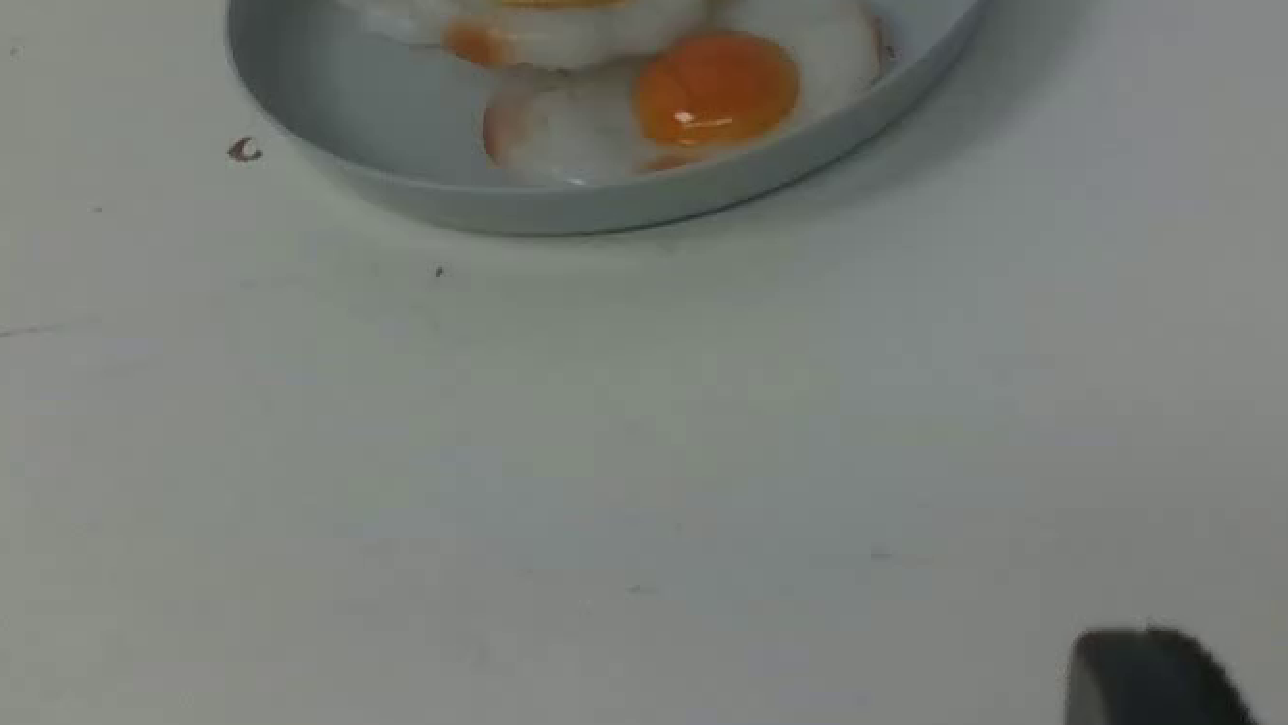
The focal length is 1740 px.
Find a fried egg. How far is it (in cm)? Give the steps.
Pixel: (777, 64)
Opposite edges: (492, 163), (872, 15)
Size in pixels = √((872 - 492)² + (163 - 15)²) = 408 px
Actual size ≈ 9.0 cm
Depth = focal length · actual size / size in pixels = 1740 · 9.0 / 408 = 38.4 cm
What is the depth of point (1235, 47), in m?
0.372
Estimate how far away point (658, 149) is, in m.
0.372
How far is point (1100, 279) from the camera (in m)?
0.331
